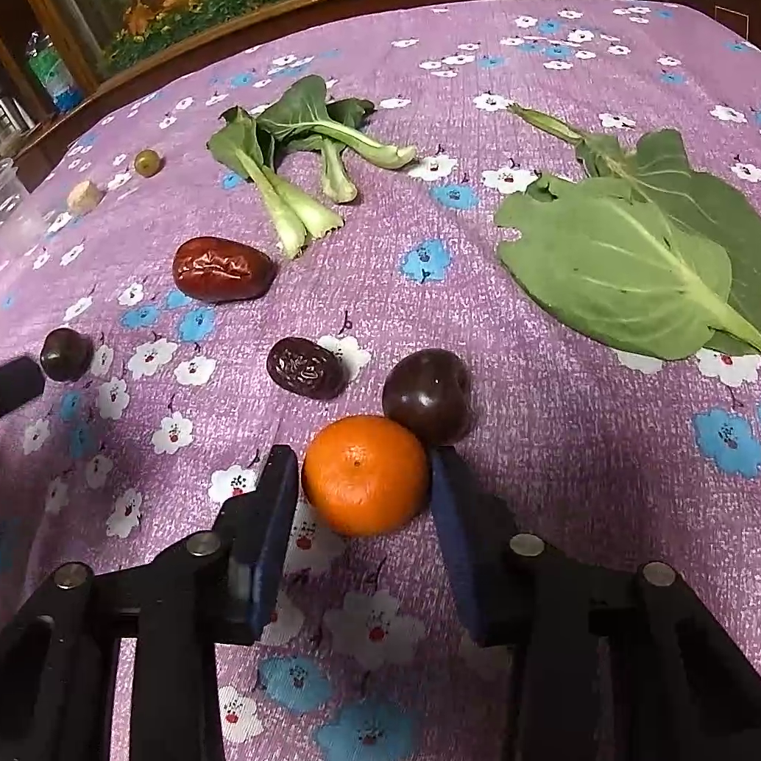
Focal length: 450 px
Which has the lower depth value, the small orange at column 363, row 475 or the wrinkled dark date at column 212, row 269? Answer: The closer one is the small orange.
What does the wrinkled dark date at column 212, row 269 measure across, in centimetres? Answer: 2.7 centimetres wide.
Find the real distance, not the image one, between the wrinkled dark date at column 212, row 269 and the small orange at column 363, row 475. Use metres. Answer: 0.119 metres
